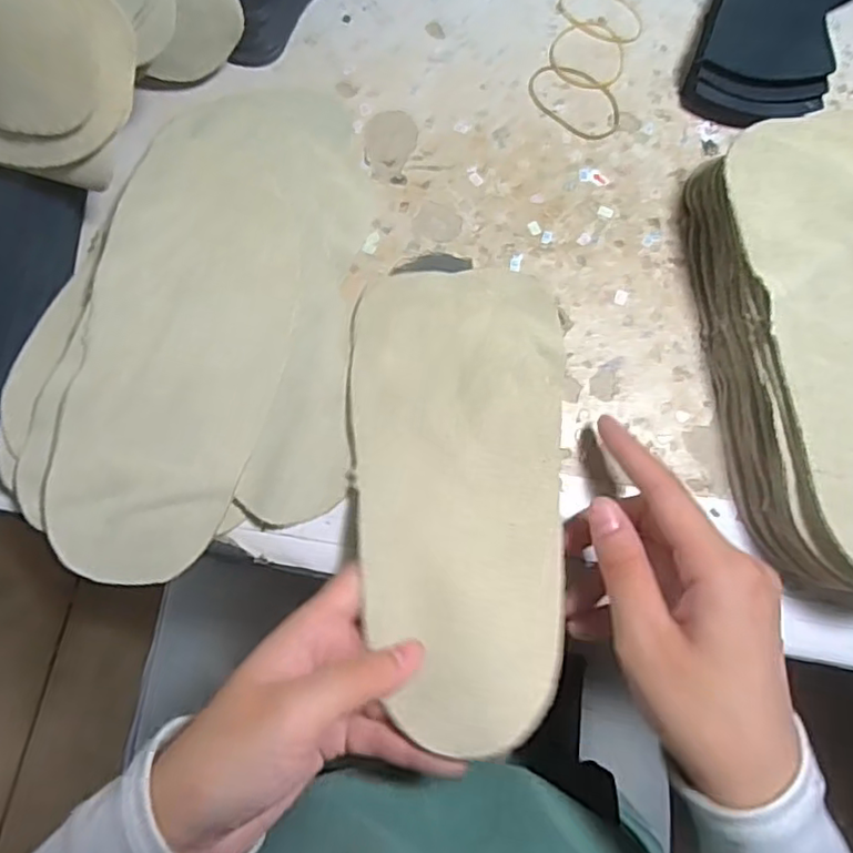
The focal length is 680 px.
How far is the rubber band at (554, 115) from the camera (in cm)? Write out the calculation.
Opposite edges: (527, 82), (620, 124)
Physical size ≈ 5.6 cm
Size in pixels = √((620 − 527)² + (124 − 82)²) = 102 px
Depth = focal length × physical size / size in pixels = 680 × 5.6 / 102 = 37.3 cm
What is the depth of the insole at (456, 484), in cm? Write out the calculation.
Opposite edges: (459, 271), (456, 758)
Physical size ≈ 21.4 cm
Size in pixels = √((459 − 456)² + (758 − 271)²) = 487 px
Depth = focal length × physical size / size in pixels = 680 × 21.4 / 487 = 29.9 cm
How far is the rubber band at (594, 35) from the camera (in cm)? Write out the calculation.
Opposite edges: (548, 48), (624, 64)
Physical size ≈ 4.4 cm
Size in pixels = √((624 − 548)² + (64 − 48)²) = 78 px
Depth = focal length × physical size / size in pixels = 680 × 4.4 / 78 = 38.4 cm
